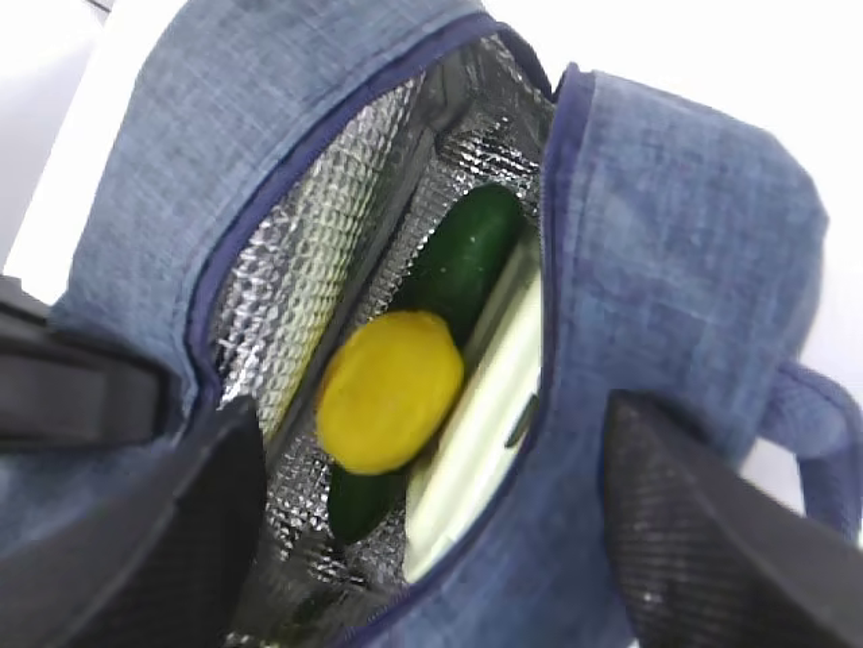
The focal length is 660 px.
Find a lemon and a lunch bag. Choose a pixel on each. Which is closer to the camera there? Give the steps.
Lemon: pixel (391, 384), depth ≈ 22.8 cm
Lunch bag: pixel (301, 138), depth ≈ 12.5 cm
Depths: 12.5 < 22.8
Answer: lunch bag
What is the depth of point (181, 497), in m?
0.08
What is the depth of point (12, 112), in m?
0.57
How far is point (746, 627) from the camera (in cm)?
6.9
